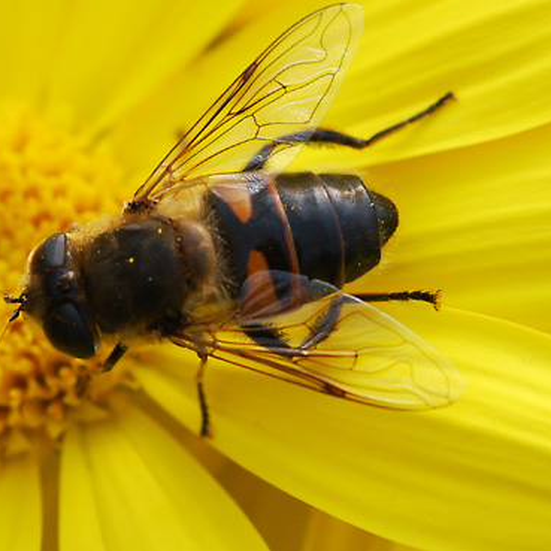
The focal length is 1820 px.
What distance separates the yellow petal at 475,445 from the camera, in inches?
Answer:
2.4 in
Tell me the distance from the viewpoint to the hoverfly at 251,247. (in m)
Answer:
0.066 m
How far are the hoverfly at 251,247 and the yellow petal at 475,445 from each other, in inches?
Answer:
0.4 in
